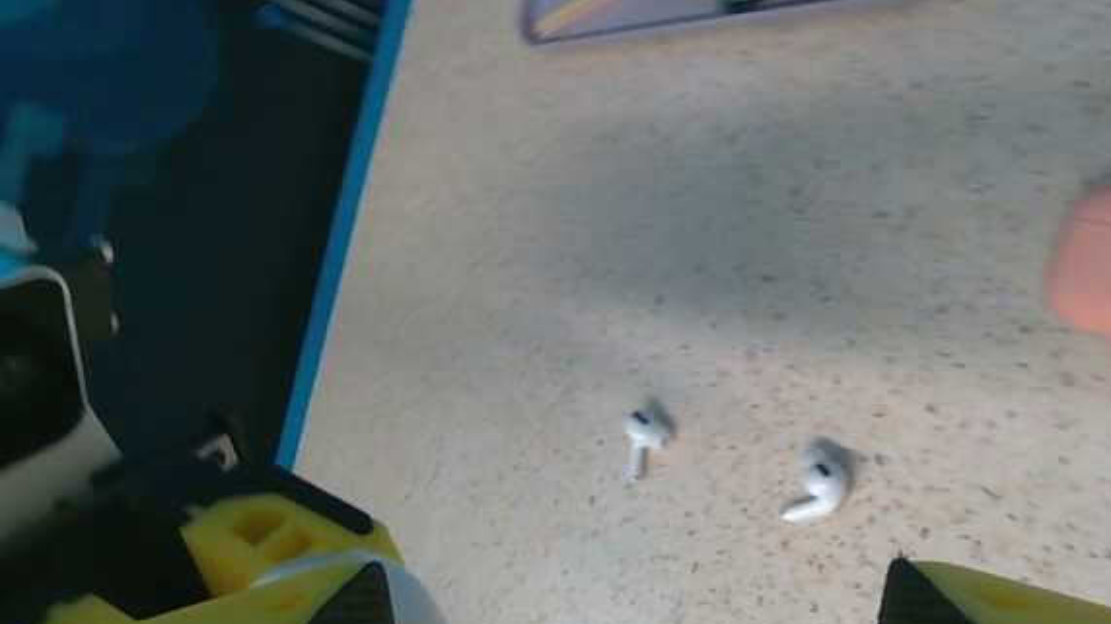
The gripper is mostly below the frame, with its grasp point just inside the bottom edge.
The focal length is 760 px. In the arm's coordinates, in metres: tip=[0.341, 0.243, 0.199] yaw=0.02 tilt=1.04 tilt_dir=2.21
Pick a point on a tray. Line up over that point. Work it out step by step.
Tray: at (584, 24)
Going straight down, the gripper lands at: (1097, 573)
Gap right in the image ≈ -0.218 m
Gap up in the image ≈ 0.314 m
Image right, in the arm's axes = (cos(yaw), sin(yaw)) = (cos(0.02), sin(0.02)) = (1.000, 0.020)
Image up, in the arm's axes = (-sin(yaw), cos(yaw)) = (-0.020, 1.000)
Move = gap right × image right + gap up × image up = -0.218 × (1.000, 0.020) + 0.314 × (-0.020, 1.000) = (-0.224, 0.310) m
Target = tip + move = (0.341, 0.243) + (-0.224, 0.310) = (0.117, 0.553) m
Length of the move = √((-0.224)² + 0.310²) = 0.382 m
Lined up before moving (within 0.02 m)? 0.382 ≥ 0.02, so no
